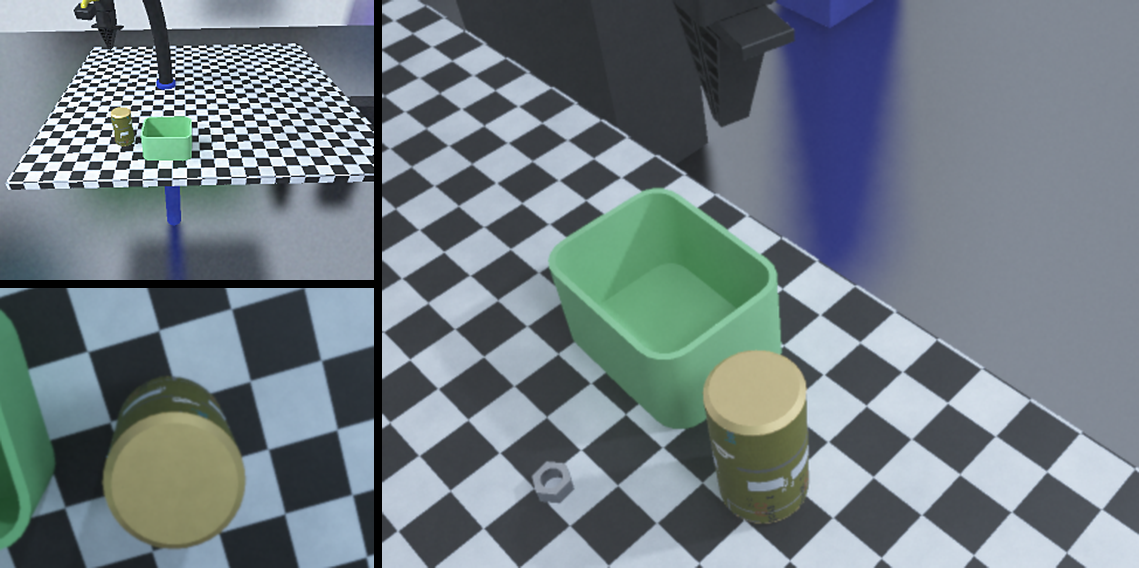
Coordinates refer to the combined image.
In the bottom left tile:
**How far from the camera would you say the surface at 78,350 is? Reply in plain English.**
Roughly 43.9 cm from the viewpoint.

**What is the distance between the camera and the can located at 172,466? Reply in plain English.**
About 33.0 cm from the camera.

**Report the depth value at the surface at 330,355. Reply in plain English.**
Approximately 44.5 cm.

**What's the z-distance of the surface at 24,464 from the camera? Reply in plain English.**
The surface at 24,464 sits about 37.1 cm away.

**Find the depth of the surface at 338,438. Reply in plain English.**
Estimated at 45.6 cm.

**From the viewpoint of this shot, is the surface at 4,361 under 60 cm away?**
yep

